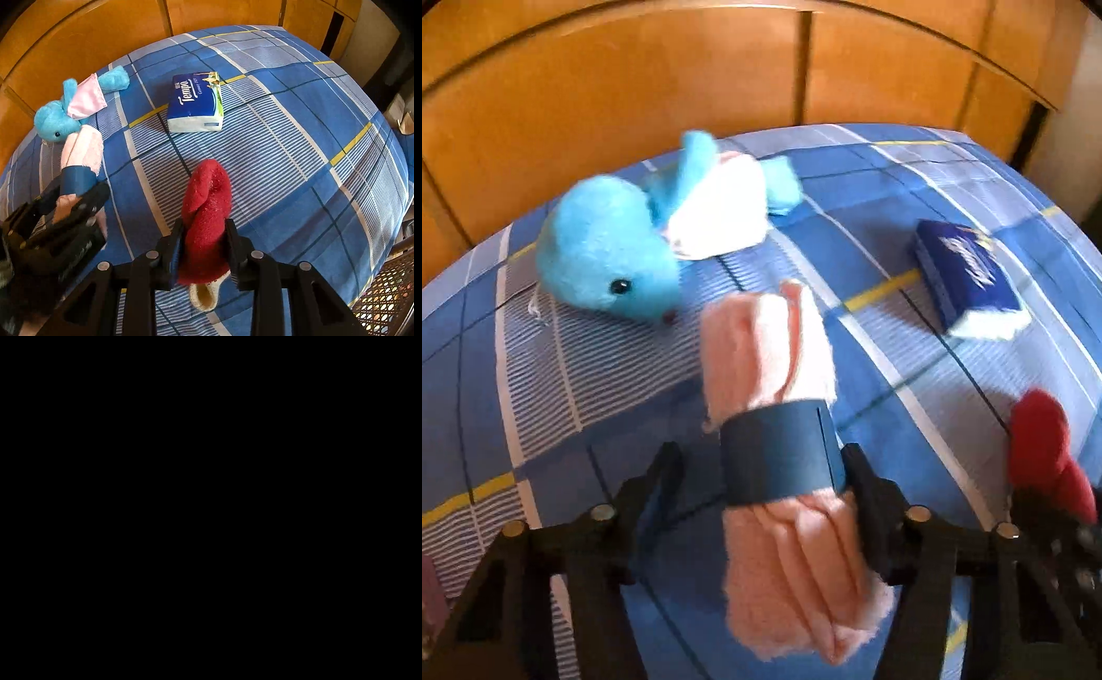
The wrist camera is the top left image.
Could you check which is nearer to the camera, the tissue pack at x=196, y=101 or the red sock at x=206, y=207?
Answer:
the red sock
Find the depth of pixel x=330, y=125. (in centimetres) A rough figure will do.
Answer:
Roughly 16 cm from the viewpoint.
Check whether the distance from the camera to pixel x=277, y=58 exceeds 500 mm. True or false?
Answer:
False
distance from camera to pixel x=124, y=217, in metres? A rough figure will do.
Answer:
The depth is 0.13 m.
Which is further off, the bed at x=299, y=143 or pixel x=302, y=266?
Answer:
Probably the bed at x=299, y=143.
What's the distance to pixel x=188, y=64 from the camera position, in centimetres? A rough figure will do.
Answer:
Roughly 21 cm.
